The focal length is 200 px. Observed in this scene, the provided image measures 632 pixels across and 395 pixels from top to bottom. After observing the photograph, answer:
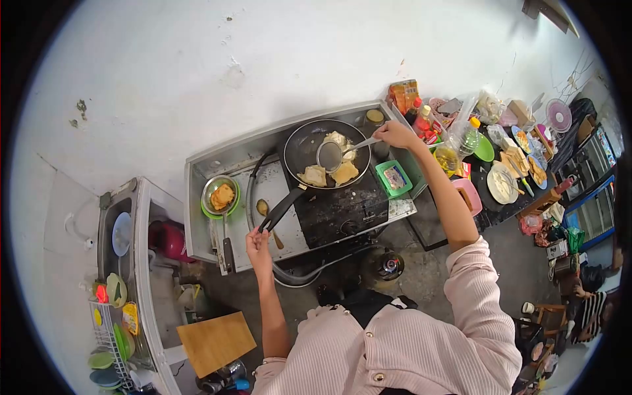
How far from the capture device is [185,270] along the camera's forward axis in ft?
4.231

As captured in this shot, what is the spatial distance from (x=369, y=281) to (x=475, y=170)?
2.976 ft

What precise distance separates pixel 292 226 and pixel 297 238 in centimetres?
4.8

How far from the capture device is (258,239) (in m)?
0.449

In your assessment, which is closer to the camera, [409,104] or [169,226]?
[409,104]

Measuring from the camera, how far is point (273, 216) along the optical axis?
0.471 meters

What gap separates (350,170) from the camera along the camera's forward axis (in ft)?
1.932

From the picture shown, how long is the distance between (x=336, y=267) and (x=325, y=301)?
249 mm

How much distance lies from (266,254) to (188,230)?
0.313 metres

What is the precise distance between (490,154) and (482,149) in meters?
0.073

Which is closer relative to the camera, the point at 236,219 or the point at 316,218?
the point at 316,218

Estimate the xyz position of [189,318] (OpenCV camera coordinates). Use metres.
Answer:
(-0.959, 0.845, 1.063)

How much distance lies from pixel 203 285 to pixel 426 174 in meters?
1.527

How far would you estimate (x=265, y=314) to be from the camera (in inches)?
14.52

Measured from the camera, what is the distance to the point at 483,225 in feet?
1.982

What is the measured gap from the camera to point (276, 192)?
75.4 cm

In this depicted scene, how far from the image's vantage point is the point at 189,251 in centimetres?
49.7

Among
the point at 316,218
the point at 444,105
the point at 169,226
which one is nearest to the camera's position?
the point at 316,218

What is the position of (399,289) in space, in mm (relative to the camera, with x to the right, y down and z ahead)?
(550, 601, 1237)

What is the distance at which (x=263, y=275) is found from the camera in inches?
15.61

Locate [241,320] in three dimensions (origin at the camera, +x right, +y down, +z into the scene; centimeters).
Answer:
(-53.0, 79.2, 112.2)

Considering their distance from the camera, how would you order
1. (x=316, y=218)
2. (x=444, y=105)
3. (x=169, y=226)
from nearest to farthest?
(x=316, y=218)
(x=444, y=105)
(x=169, y=226)
